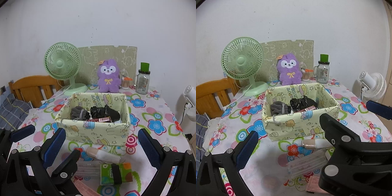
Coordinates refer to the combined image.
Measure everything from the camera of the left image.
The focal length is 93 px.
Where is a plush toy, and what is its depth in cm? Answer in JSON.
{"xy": [109, 77], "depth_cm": 52.5}
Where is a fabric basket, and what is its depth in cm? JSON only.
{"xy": [96, 133], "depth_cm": 22.4}
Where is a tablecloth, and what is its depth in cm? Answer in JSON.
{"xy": [152, 114], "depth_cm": 36.4}
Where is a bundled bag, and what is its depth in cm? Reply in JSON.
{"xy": [104, 112], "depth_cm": 30.6}
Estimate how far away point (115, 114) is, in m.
0.324
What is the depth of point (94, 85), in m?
0.673
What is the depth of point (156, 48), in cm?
47.4
